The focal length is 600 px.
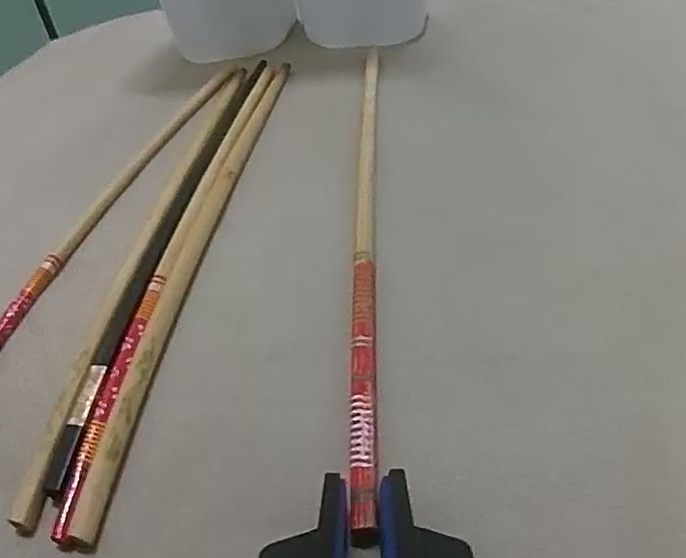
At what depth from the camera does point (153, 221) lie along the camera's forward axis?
8.19 inches

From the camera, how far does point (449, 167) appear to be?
0.674ft

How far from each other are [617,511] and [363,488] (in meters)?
0.06

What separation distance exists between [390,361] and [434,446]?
2.7 centimetres

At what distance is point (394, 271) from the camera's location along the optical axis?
17.3 cm

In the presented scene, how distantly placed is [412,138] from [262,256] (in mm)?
78

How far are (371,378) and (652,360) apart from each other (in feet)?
0.24

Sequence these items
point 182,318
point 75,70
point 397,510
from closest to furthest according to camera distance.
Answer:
point 397,510
point 182,318
point 75,70

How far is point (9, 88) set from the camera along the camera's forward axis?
0.40m

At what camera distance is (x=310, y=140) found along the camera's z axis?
0.23m

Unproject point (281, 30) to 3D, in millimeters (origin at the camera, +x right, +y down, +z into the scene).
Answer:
(-35, -139, 309)

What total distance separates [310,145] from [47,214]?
0.390 ft

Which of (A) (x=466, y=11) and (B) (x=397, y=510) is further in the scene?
(A) (x=466, y=11)

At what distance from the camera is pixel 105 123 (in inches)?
11.47

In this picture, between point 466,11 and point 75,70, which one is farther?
point 75,70

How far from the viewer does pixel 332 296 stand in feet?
0.56

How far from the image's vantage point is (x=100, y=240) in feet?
0.70

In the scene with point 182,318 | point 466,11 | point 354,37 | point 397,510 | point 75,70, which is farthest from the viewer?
point 75,70

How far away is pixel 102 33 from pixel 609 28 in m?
0.38

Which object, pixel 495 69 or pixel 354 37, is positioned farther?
pixel 354 37

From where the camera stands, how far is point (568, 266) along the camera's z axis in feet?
0.54

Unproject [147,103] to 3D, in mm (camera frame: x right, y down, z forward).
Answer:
(-105, -96, 297)

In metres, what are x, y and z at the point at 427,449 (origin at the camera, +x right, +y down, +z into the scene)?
(0.019, 0.039, 0.130)
